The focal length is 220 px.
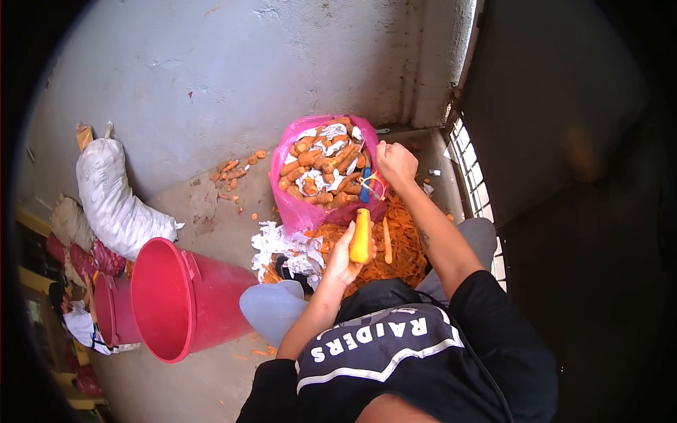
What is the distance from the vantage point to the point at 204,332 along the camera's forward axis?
1.692ft

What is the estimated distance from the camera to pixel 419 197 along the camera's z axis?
0.40m

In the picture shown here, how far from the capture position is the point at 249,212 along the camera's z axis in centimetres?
112.3

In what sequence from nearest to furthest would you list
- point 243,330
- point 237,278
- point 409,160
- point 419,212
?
point 419,212 → point 409,160 → point 243,330 → point 237,278

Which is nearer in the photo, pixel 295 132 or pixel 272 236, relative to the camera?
pixel 295 132

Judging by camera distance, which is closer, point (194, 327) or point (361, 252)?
point (361, 252)

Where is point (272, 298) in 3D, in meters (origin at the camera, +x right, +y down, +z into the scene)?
(-0.192, 0.200, 0.514)

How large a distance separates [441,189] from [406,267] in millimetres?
451

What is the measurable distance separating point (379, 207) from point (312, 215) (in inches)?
12.53

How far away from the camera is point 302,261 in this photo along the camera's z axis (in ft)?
2.90

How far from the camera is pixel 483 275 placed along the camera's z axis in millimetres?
268

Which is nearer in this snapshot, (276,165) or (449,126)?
(276,165)

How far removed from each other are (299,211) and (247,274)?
0.50 m

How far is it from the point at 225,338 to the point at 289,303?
40.2 centimetres

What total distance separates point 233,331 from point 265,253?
425 mm

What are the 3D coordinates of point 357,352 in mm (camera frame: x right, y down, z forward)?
(14, 166, 238)

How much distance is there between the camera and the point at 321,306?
1.236 ft

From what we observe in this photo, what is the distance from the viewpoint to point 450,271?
13.00 inches

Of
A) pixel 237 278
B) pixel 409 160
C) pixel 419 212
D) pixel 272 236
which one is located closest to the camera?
pixel 419 212

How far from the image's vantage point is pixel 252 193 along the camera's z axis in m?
1.15

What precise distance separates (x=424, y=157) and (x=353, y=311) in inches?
37.48

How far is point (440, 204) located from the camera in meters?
0.99

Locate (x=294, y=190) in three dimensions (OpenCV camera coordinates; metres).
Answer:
(-0.200, -0.119, 0.812)
